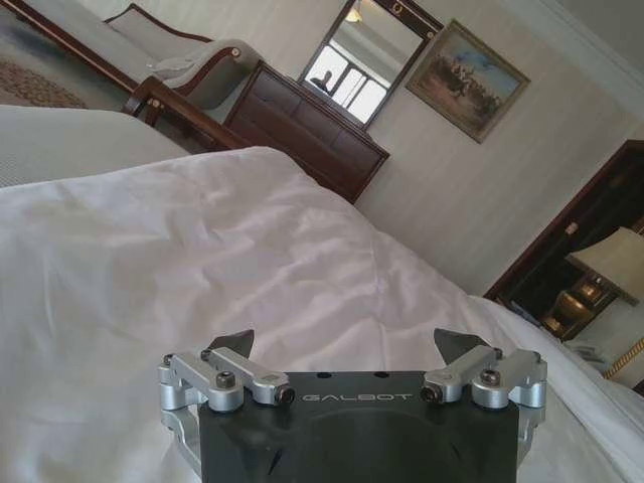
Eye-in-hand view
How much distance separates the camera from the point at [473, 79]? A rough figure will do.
315 centimeters.

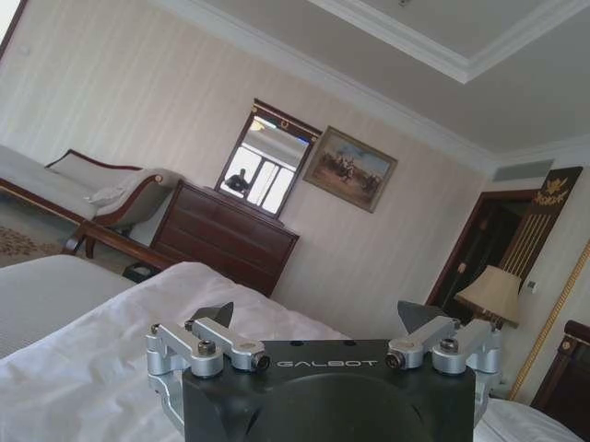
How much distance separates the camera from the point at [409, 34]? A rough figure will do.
260 centimeters.

